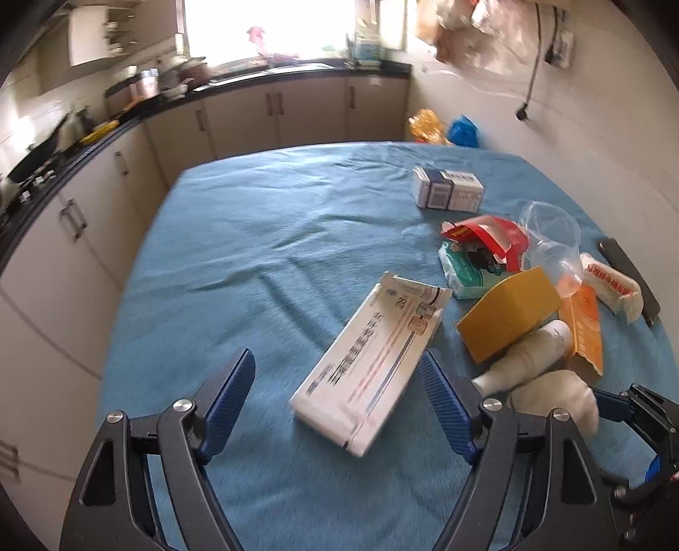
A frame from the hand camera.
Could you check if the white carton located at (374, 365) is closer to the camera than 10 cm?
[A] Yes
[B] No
[B] No
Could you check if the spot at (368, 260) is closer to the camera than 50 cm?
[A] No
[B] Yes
[B] Yes
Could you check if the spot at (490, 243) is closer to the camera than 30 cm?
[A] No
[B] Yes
[B] Yes
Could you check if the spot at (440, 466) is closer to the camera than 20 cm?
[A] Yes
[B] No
[A] Yes
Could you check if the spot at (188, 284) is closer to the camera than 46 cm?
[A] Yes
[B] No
[A] Yes
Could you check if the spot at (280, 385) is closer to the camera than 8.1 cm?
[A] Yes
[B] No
[B] No
